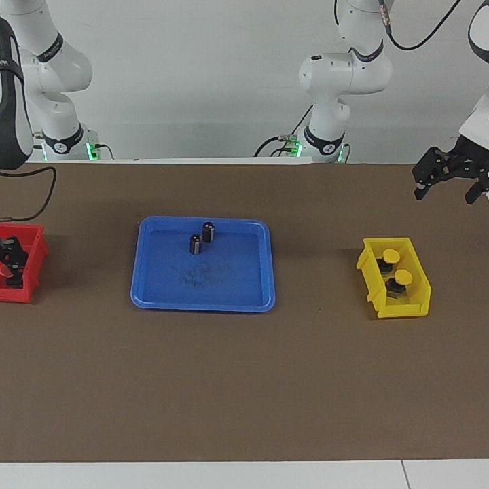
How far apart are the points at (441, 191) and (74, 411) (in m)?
1.131
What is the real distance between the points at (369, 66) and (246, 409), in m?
0.906
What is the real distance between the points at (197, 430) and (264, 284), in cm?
36.1
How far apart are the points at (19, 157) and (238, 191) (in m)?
0.650
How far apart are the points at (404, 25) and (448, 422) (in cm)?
140.5
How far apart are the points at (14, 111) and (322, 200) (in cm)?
82.2
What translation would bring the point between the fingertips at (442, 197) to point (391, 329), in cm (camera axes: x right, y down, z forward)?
0.3, 27.6, 19.8
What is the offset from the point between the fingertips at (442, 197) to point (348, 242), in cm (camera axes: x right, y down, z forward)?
-4.4, 7.7, 33.5
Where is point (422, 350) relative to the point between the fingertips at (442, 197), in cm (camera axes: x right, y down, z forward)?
5.8, 31.7, 17.2
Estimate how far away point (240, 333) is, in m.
0.938
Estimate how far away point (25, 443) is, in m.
0.796
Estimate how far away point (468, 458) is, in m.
0.797
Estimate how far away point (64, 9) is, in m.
1.469
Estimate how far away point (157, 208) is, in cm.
114.5
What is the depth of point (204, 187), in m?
1.194
